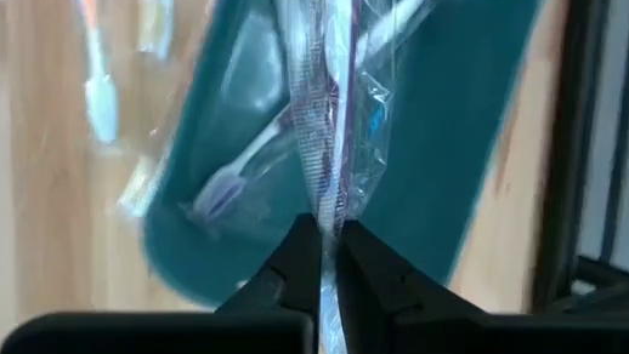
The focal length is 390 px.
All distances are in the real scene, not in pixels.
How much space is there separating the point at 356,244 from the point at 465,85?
158mm

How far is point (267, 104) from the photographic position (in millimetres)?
219

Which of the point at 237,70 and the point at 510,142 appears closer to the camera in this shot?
the point at 237,70

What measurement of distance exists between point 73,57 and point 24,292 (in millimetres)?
125

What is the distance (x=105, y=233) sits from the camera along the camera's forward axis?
0.208 m

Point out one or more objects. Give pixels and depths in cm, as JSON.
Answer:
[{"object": "wrapped toothbrush", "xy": [321, 103], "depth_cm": 11.4}]

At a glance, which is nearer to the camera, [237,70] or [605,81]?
[237,70]

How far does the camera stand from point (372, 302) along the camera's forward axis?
0.069 metres

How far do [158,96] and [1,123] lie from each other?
76 millimetres

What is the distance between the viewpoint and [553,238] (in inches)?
12.56

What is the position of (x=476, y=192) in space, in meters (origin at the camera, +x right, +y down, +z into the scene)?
(0.077, 0.007, 0.194)

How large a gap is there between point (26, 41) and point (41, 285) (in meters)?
0.125

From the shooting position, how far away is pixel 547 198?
319 mm

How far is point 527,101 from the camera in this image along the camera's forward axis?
0.982 ft

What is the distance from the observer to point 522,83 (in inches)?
11.62

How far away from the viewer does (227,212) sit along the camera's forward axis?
21.9 centimetres

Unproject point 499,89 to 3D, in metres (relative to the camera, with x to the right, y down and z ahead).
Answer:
(0.090, -0.043, 0.197)
